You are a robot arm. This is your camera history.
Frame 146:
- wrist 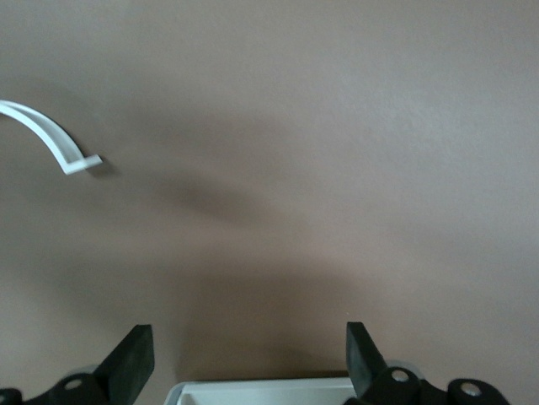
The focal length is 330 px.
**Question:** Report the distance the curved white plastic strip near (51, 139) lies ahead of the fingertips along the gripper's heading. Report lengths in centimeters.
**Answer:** Around 13.9 centimetres to go.

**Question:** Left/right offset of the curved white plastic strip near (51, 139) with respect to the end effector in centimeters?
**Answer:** 19.0 centimetres to the left, more or less.

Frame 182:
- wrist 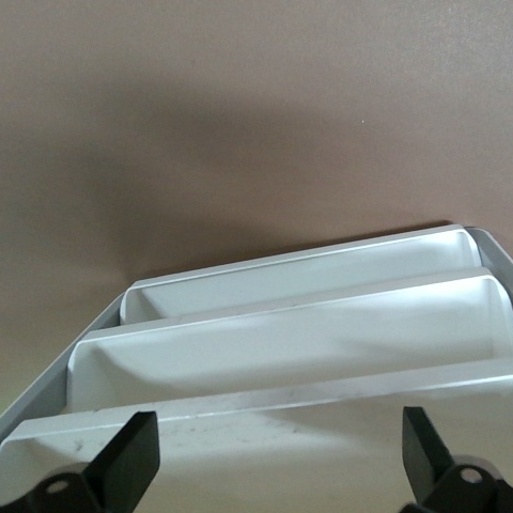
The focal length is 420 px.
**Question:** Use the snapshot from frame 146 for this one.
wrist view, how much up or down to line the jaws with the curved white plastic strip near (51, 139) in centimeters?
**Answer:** Roughly 11.1 centimetres up.

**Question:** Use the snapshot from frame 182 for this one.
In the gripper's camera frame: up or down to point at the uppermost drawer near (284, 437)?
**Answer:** Down in the wrist-cam view.

